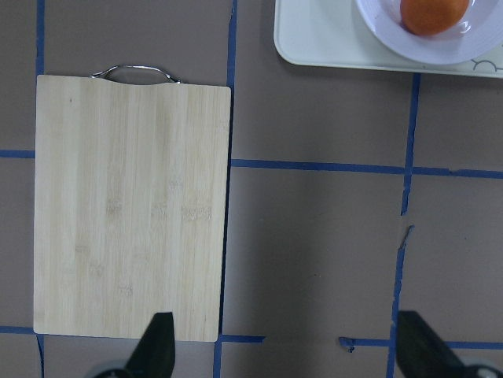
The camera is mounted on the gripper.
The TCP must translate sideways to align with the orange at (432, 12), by 19 cm to the right.
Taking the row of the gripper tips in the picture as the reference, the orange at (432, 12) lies above it.
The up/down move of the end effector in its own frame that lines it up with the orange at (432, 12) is 23 cm up.
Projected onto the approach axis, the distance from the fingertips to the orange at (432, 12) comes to 28 cm.
